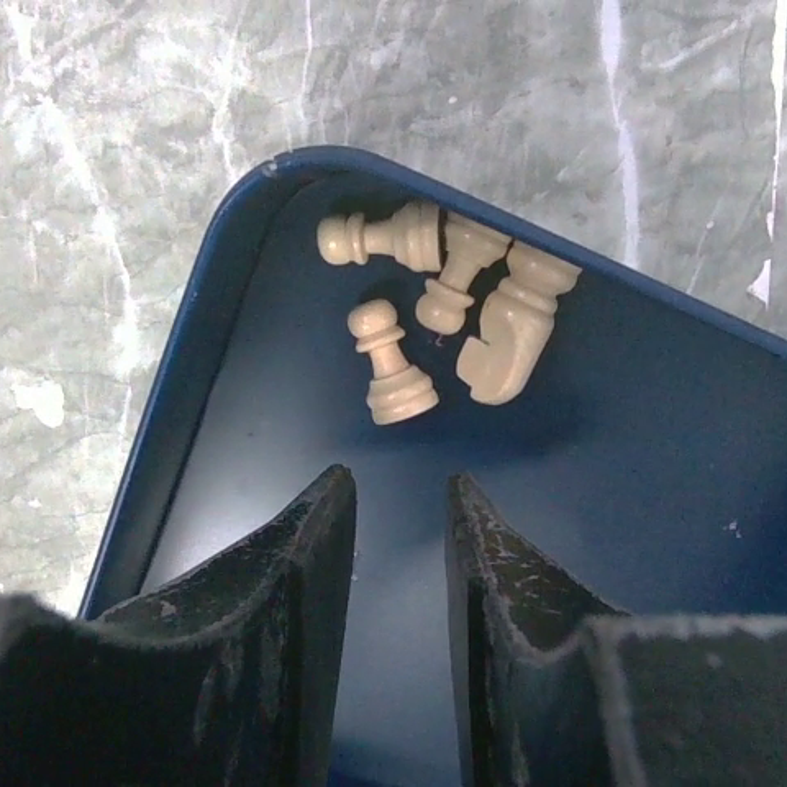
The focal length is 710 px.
Side of the dark blue tray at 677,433 with respect to the end effector: left or right? Return JSON. -> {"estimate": "right"}
How far must the fingertips go to be at the pale pawn at 402,394, in mm? Return JSON. -> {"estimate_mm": 22}
How far must the end effector move forward until its tips are level with the dark blue tray, in mm? Return JSON. -> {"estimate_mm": 26}
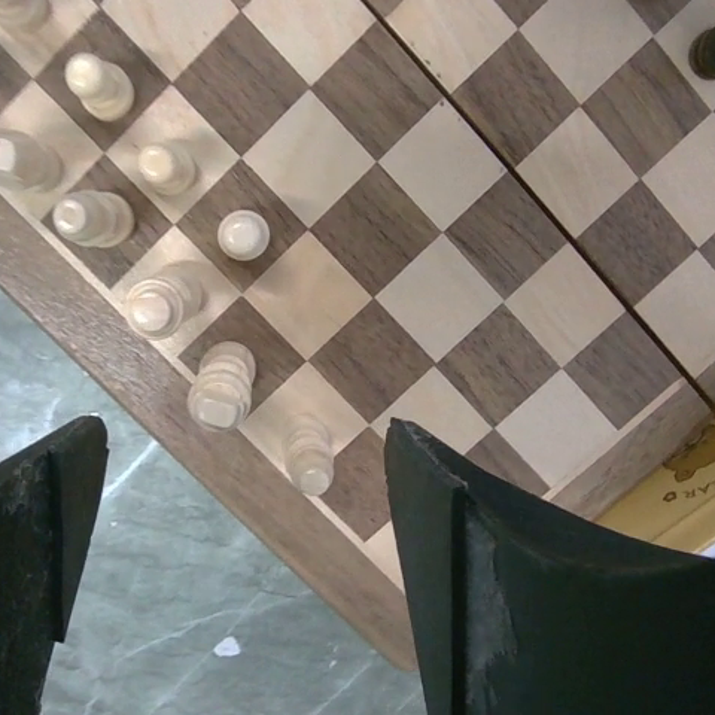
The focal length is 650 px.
Side of the checkered board at 422,309 with respect to the end effector: left or right? Return JSON. -> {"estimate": "right"}
How far must the end effector move forward until its tips are level with the checkered board at 422,309, in mm? Return JSON. -> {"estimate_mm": 66}
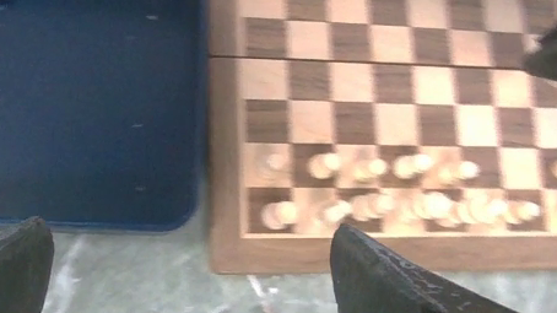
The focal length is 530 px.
Side of the board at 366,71 with respect to the end effector: left or right? Return JSON. -> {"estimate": "right"}
How far must the end effector move forward until its tips are level with the board, in mm? Return JSON. -> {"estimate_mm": 206}
